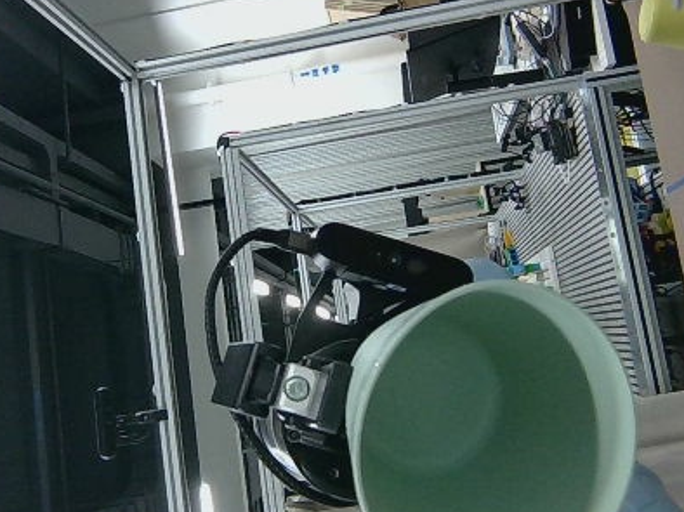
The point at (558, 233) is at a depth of two hundred sixty-two centimetres.
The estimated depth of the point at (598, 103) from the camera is two hundred two centimetres.
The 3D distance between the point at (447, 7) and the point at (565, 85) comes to sixty-eight centimetres.
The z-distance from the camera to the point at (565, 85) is two hundred six centimetres.
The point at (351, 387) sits twenty-eight centimetres from the camera.
